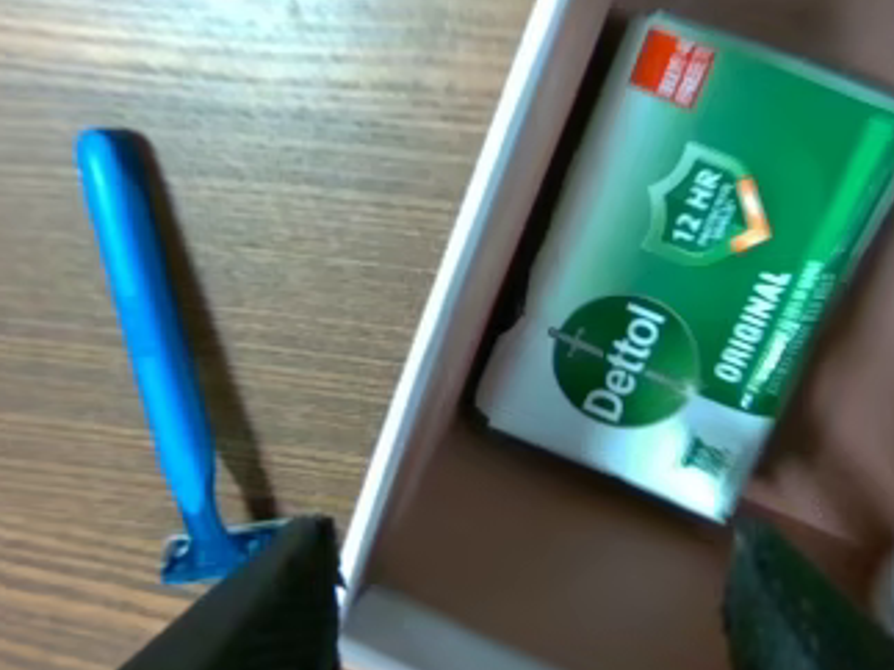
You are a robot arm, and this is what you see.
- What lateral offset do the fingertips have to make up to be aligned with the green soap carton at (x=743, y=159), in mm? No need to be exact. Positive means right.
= 37
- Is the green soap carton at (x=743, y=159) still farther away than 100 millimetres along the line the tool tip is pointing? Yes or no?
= No.
